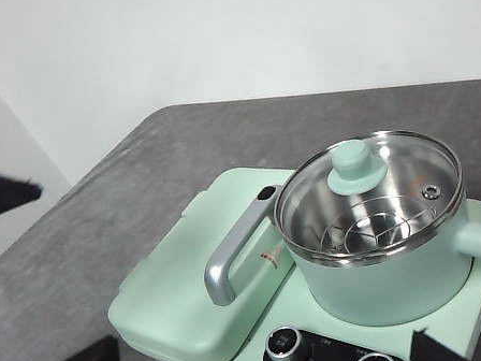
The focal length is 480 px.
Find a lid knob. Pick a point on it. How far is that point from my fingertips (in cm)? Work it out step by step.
Where the fingertips would meet: at (268, 350), depth: about 12.3 cm
Lid knob: at (359, 171), depth: about 38.1 cm
Forward = object depth - fingertip depth = 38.1 - 12.3 = 25.8 cm
Right of the fingertips: about 7.4 cm
Down from the fingertips: about -7.9 cm
Straight-line distance = sqrt(forward^2 + right^2 + down^2) = sqrt(25.8^2 + 7.4^2 + (-7.9)^2) = 28.0 cm
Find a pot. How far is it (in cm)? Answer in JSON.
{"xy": [380, 237], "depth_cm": 39.5}
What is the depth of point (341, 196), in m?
0.42
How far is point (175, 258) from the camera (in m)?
0.54
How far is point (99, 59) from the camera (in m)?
1.12
